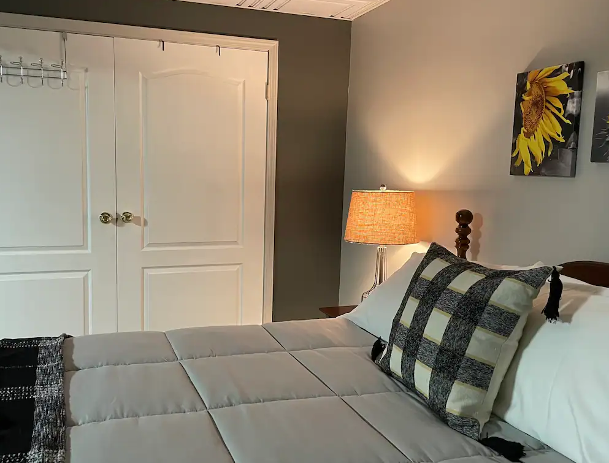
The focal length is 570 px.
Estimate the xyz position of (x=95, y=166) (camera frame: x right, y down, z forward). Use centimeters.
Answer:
(-119, -37, 319)

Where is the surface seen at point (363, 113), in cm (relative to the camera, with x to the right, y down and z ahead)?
(36, -74, 356)

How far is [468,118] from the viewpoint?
8.64 feet

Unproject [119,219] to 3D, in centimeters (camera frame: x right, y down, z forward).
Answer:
(-108, -7, 328)

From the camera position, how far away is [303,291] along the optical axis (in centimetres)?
379

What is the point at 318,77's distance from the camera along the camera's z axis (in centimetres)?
365

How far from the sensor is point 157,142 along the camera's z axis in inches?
131

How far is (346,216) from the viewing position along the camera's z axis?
3.81 m

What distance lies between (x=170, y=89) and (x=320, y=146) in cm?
101

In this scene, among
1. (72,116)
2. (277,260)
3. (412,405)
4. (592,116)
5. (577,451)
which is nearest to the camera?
(577,451)

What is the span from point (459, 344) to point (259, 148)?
234 centimetres

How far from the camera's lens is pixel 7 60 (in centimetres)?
298

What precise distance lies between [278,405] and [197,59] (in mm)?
2443

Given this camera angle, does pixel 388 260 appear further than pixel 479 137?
Yes

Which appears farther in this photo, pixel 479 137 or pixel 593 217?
pixel 479 137

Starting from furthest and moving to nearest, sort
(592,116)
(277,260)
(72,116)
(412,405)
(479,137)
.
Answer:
(277,260) → (72,116) → (479,137) → (592,116) → (412,405)

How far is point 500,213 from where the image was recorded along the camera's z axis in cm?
245

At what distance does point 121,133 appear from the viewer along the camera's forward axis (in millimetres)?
3232

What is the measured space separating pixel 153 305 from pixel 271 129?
4.30 ft

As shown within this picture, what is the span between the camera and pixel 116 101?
321 cm

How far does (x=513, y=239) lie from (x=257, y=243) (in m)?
1.71

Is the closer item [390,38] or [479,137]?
[479,137]

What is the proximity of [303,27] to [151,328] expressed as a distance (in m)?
2.09
